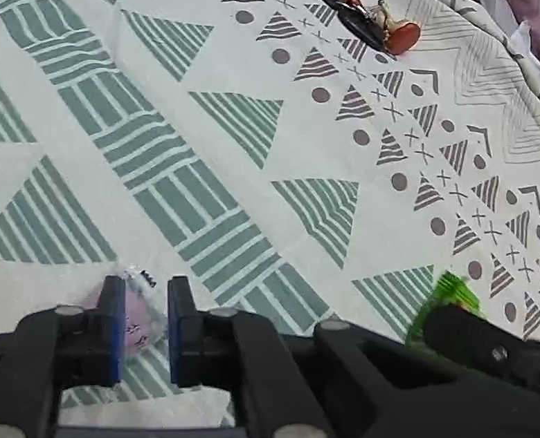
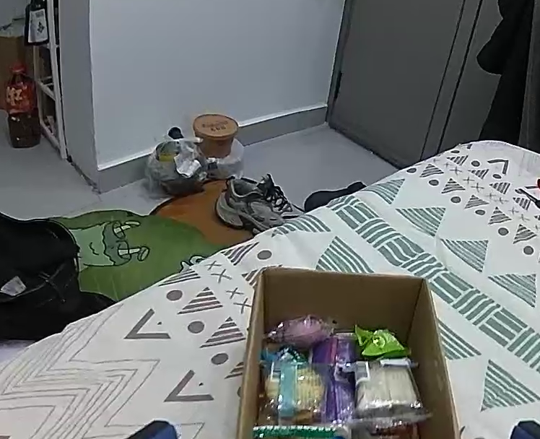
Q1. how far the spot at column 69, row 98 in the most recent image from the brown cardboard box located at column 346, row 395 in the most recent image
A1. It comes to 137.2 centimetres.

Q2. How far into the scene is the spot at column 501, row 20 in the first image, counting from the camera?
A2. Approximately 65.5 centimetres.

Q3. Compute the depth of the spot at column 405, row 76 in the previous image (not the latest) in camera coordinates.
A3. I'd estimate 47.9 centimetres.

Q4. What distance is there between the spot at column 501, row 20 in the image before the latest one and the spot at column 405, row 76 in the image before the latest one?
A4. I'd say 31.0 centimetres.

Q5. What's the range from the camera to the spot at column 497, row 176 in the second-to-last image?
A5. Depth: 47.0 centimetres.

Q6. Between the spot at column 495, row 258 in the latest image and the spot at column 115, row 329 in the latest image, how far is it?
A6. 48.0 centimetres or so.

